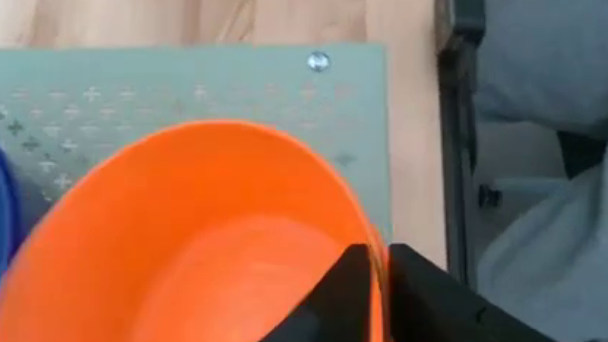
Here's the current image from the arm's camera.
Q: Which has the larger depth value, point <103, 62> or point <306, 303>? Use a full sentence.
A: Between point <103, 62> and point <306, 303>, the more distant from the lens is point <103, 62>.
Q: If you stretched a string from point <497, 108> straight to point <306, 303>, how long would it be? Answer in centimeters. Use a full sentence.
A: Between point <497, 108> and point <306, 303>, the distance is 65.5 cm.
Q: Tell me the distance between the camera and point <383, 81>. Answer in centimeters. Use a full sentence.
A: Seen from the camera, point <383, 81> lies at a depth of 20.7 cm.
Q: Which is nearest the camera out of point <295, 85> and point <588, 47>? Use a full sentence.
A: Of point <295, 85> and point <588, 47>, the camera is closer to point <295, 85>.
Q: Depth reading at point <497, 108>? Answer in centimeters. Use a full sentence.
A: The camera depth at point <497, 108> is 65.9 cm.
